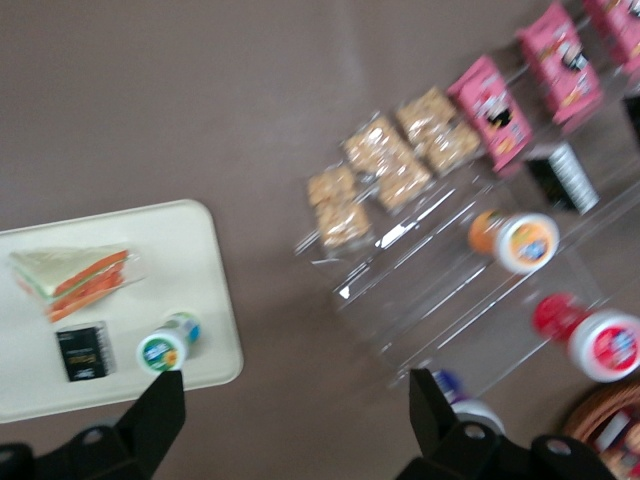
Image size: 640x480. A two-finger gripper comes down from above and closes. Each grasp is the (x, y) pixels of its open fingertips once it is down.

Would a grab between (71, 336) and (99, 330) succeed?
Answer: No

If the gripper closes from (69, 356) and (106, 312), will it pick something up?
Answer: No

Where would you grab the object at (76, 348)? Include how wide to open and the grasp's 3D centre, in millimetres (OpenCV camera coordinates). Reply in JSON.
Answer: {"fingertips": [[56, 327], [118, 342]], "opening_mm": 86, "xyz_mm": [-332, 133, 536]}

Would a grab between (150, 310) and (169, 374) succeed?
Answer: Yes

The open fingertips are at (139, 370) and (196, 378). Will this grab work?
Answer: No

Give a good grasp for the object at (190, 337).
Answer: [[141, 336], [199, 343]]

